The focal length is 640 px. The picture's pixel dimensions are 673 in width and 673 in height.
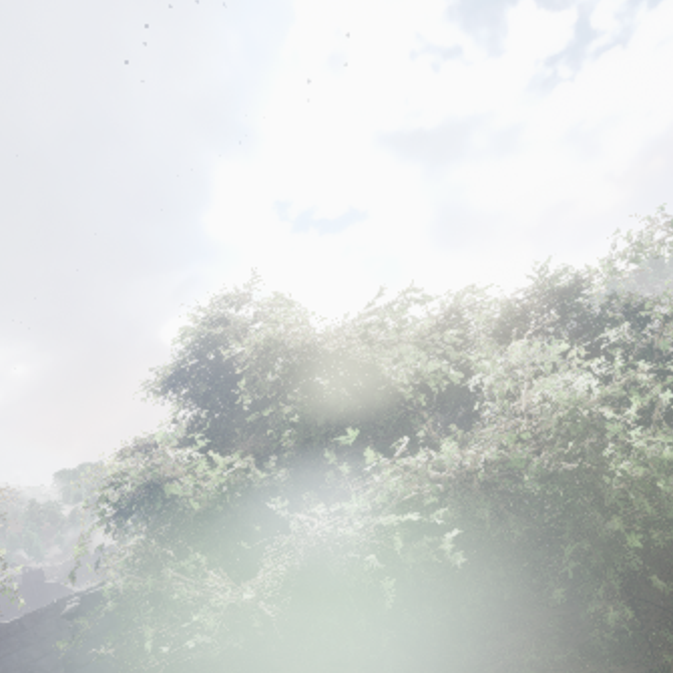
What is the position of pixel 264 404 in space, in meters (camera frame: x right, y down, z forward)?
(-0.94, 0.95, 8.39)

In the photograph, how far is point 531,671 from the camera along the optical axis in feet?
8.00

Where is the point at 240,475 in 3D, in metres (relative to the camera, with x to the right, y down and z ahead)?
(-0.63, 0.94, 4.15)

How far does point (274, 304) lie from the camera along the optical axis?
31.4 ft

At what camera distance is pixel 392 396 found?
5256mm

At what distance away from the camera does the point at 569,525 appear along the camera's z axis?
2.27m

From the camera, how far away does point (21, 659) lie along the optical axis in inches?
601

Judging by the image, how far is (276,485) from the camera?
3.86 metres

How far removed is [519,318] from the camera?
6.47 m

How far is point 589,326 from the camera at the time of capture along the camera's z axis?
6077 mm

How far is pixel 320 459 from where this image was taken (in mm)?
4585

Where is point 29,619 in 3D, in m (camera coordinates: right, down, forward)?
(-8.04, 7.46, 15.86)
